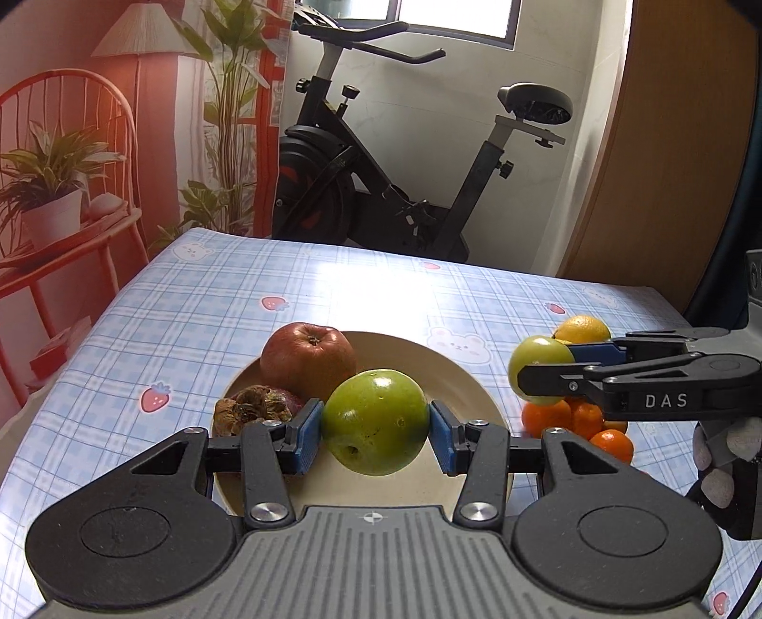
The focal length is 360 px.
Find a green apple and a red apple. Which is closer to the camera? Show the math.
Green apple: at (374, 422), depth ≈ 12.8 cm
Red apple: at (305, 360), depth ≈ 21.9 cm
Comparison: 12.8 < 21.9
Closer to the camera: green apple
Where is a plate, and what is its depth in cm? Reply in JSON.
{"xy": [422, 482], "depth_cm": 21.5}
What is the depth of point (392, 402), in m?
0.131
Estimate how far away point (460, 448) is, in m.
0.103
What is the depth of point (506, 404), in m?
0.287
